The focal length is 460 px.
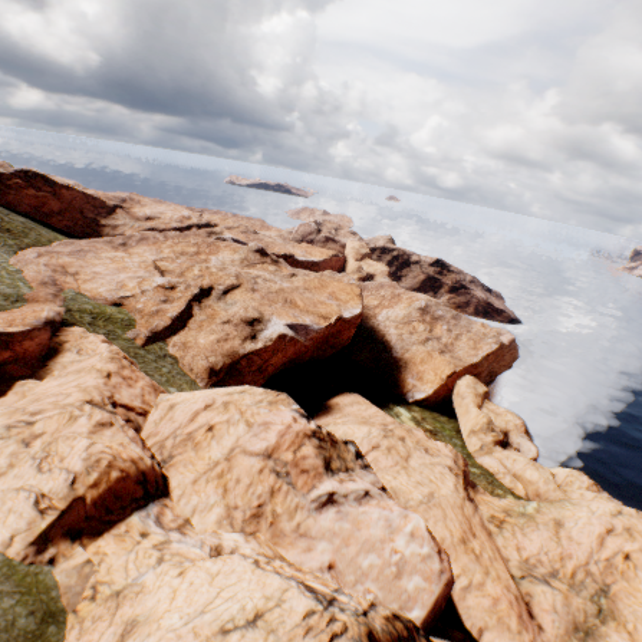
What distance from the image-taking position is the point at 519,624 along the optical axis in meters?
24.8

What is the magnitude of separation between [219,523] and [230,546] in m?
1.76

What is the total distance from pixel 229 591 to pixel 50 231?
61005 mm

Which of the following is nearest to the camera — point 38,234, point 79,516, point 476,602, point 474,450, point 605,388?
point 79,516

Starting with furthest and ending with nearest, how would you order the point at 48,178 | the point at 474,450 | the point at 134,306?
the point at 48,178
the point at 474,450
the point at 134,306

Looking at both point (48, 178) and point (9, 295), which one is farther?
point (48, 178)

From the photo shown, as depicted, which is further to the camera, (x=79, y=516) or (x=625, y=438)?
(x=625, y=438)

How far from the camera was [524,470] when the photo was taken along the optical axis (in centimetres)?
4428

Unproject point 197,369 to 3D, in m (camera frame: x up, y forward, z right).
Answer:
(-3.96, 38.83, -10.39)

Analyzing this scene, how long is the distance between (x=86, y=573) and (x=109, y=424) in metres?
7.33

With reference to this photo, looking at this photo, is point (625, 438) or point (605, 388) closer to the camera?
point (625, 438)

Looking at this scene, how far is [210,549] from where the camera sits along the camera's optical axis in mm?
19650

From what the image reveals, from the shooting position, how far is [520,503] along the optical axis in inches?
1340

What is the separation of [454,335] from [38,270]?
5262cm

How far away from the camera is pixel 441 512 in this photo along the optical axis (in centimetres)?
2969

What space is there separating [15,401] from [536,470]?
4244 centimetres

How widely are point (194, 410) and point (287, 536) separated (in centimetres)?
883

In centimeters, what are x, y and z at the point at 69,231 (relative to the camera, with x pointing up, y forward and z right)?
(1357, 6766, -3792)

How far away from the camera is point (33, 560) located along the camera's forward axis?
1718 cm

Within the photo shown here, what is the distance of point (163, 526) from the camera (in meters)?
20.5

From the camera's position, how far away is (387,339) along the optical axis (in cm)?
6556

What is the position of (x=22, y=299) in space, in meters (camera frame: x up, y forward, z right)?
(1.84, 36.70, -24.18)

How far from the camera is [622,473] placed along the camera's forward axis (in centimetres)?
5356
